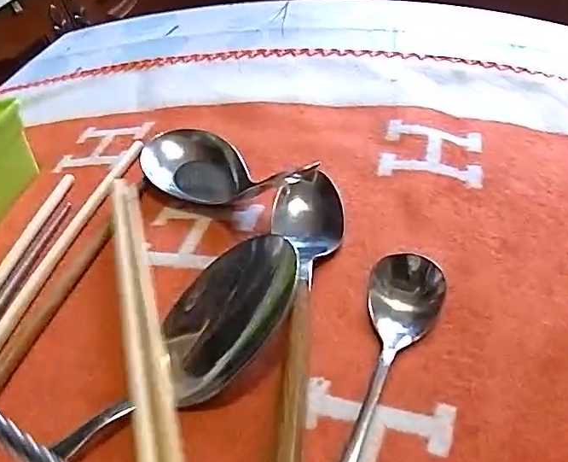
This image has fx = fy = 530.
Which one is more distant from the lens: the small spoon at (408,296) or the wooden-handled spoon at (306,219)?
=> The wooden-handled spoon.
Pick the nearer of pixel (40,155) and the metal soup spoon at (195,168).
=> The metal soup spoon at (195,168).
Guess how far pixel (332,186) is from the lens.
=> Roughly 208 mm.
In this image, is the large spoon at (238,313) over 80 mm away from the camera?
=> Yes.
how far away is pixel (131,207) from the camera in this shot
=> Roughly 220 mm.
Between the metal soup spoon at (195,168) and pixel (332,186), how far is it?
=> Roughly 65 mm.
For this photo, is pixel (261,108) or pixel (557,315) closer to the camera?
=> Pixel (557,315).
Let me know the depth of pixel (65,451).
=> Roughly 140 mm.
